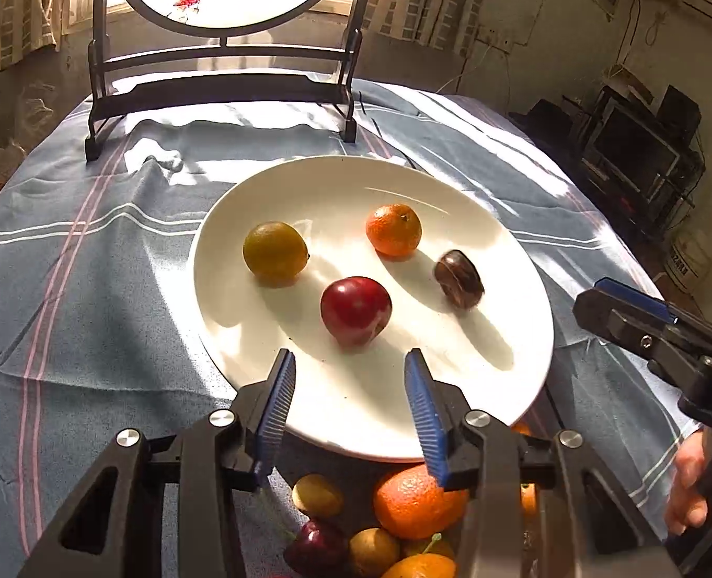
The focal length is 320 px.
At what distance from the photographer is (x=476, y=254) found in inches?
10.61

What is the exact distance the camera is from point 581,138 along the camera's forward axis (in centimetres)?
116.2

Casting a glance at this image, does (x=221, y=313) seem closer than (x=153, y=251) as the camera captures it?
Yes

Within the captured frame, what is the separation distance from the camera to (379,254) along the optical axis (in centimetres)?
24.9

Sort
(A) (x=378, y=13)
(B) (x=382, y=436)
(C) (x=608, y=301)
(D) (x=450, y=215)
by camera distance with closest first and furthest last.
1. (C) (x=608, y=301)
2. (B) (x=382, y=436)
3. (D) (x=450, y=215)
4. (A) (x=378, y=13)

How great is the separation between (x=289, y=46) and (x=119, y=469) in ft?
1.482

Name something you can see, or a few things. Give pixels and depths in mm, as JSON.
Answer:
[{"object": "yellow-green fruit", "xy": [275, 251], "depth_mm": 190}, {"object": "dark brown fruit", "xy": [458, 279], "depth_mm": 209}, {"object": "blue striped tablecloth", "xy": [91, 276], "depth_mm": 174}, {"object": "red plum", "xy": [355, 310], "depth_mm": 165}, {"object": "orange mandarin", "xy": [393, 229], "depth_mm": 231}, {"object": "white plate", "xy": [488, 380], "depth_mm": 194}]

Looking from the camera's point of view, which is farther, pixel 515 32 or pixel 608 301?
pixel 515 32

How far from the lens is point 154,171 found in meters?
0.250

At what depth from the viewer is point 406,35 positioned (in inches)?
29.18

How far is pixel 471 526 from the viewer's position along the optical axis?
0.047m

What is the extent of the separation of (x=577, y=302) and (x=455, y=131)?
0.494m

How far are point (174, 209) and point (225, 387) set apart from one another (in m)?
0.169

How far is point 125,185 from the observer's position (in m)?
0.233

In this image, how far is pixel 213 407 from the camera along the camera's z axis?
0.491 feet

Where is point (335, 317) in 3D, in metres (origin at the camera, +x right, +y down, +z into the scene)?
(-0.011, 0.015, 0.168)

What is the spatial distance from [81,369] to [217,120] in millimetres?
353

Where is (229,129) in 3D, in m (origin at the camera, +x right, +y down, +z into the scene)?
(-0.161, -0.202, 0.350)
